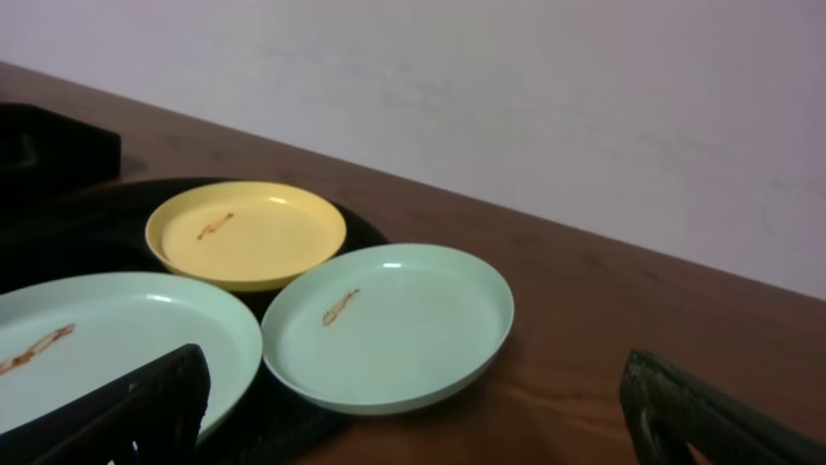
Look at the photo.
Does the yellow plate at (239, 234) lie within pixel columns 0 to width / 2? Yes.
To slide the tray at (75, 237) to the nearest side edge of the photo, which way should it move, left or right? Left.
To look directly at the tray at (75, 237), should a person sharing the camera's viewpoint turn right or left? Left.
